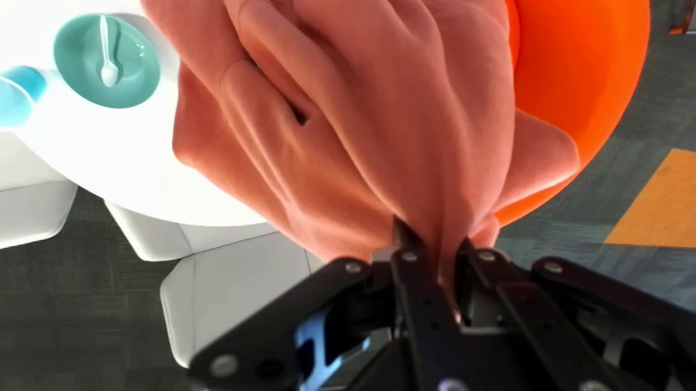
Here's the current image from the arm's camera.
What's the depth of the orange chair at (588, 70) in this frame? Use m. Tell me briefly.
Close to 1.197 metres.

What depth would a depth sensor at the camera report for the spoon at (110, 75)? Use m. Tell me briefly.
Looks like 0.781 metres.

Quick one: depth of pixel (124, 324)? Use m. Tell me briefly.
2.043 metres or so.

